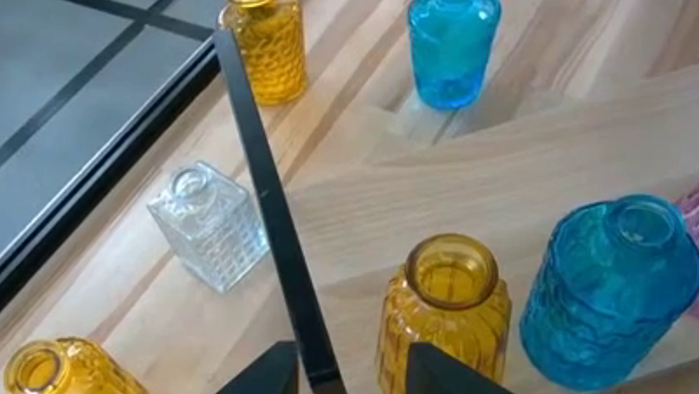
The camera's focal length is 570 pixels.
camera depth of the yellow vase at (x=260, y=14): 44.8 centimeters
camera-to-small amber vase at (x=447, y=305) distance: 21.6 centimeters
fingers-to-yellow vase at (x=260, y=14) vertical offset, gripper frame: up by 9.4 centimeters
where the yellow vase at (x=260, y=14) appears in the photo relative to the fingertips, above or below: above
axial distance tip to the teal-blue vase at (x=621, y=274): 11.9 centimeters
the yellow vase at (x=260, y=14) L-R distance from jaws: left by 5.0 centimeters
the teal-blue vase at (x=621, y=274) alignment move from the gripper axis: right by 11.7 centimeters, down by 2.5 centimeters
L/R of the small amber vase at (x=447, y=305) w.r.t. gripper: right
